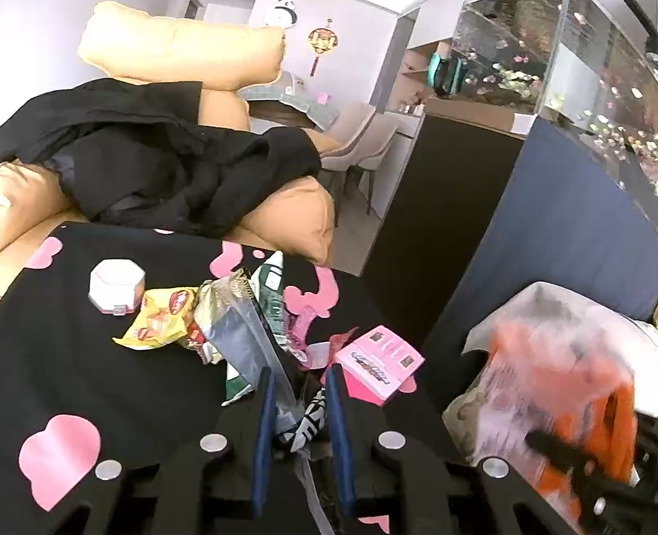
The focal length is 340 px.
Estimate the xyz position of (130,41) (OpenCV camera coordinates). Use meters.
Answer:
(-0.538, -0.667, 0.692)

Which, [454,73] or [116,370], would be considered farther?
[454,73]

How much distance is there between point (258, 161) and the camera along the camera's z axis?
1.978 ft

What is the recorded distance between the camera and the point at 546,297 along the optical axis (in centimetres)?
54.6

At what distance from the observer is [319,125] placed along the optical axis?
7.529 ft

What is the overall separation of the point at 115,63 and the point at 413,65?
3235 mm

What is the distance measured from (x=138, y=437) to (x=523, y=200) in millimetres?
625

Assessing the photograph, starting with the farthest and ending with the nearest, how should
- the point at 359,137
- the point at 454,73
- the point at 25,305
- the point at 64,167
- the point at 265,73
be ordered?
the point at 359,137 → the point at 265,73 → the point at 454,73 → the point at 64,167 → the point at 25,305

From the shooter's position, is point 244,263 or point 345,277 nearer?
point 244,263

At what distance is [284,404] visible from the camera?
0.110m

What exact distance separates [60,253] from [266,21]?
14.306 feet

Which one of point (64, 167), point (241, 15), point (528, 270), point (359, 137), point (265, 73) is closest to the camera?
point (64, 167)

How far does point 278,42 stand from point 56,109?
0.711 meters

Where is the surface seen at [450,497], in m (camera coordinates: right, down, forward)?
(0.030, 0.052, 0.062)

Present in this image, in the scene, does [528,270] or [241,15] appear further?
[241,15]

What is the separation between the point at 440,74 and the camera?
2.498 feet

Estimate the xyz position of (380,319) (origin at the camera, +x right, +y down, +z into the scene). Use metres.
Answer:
(0.083, 0.081, 0.535)

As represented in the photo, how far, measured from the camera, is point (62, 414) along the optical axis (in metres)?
0.193

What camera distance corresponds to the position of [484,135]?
22.91 inches

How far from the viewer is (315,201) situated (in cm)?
62.6

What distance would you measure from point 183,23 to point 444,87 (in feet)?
2.556

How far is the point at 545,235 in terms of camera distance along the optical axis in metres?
0.553

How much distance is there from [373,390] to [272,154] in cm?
42.2
